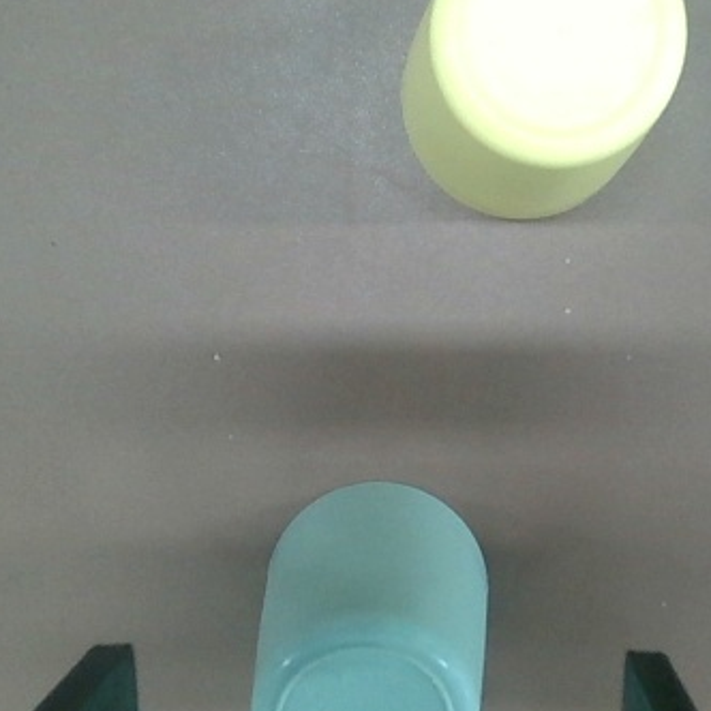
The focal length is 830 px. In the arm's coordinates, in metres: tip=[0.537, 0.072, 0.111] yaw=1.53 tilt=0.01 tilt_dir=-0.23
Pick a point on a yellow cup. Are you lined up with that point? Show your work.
Yellow cup: at (545, 67)
Spot straight below the gripper: (399, 572)
Offset right in the picture ~ 0.036 m
Offset up in the picture ~ 0.123 m
Picture right, in the arm's axes = (cos(yaw), sin(yaw)) = (cos(1.53), sin(1.53)) = (0.041, 0.999)
Picture up, in the arm's axes = (-sin(yaw), cos(yaw)) = (-0.999, 0.041)
Move = offset right * picture right + offset up * picture up = 0.036 * (0.041, 0.999) + 0.123 * (-0.999, 0.041) = (-0.121, 0.041) m
Target = tip + move = (0.537, 0.072) + (-0.121, 0.041) = (0.416, 0.113) m
Distance to move = sqrt((-0.121)**2 + 0.041**2) = 0.128 m
Lined up (within 0.02 m)? 0.128 >= 0.02, so no
